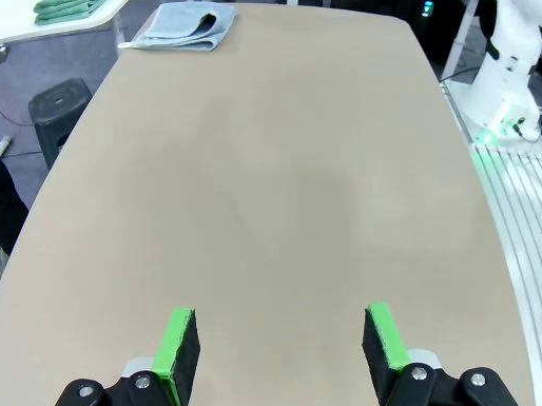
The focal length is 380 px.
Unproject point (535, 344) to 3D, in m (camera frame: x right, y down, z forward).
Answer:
(0.412, 0.217, 0.467)

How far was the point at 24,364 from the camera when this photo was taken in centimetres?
30.5

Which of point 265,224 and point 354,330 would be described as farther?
point 265,224

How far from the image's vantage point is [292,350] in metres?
0.336

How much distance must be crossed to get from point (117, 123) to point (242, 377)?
0.403 m

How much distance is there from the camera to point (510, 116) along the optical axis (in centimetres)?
72.0

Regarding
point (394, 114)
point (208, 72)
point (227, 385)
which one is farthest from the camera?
point (208, 72)

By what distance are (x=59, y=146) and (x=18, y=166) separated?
0.629 m

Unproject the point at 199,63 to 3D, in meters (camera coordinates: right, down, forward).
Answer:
(-0.126, -0.245, 0.637)

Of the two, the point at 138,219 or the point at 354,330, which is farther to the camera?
the point at 138,219

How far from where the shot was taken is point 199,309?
0.359 meters

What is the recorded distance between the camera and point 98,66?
7.517 ft

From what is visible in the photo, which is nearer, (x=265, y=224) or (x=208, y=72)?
(x=265, y=224)

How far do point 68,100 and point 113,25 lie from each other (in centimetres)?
46.7

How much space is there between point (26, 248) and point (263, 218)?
28.8 cm

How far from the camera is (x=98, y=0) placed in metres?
0.848

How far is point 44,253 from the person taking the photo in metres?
0.388

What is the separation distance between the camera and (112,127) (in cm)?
52.8

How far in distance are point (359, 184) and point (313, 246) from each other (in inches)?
4.43

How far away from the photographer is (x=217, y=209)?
17.18 inches

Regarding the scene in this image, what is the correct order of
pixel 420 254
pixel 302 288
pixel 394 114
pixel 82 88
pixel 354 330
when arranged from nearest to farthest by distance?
pixel 354 330, pixel 302 288, pixel 420 254, pixel 394 114, pixel 82 88

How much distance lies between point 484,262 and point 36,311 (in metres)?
0.508

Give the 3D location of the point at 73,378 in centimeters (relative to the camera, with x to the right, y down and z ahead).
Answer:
(-19.0, 16.4, 30.4)
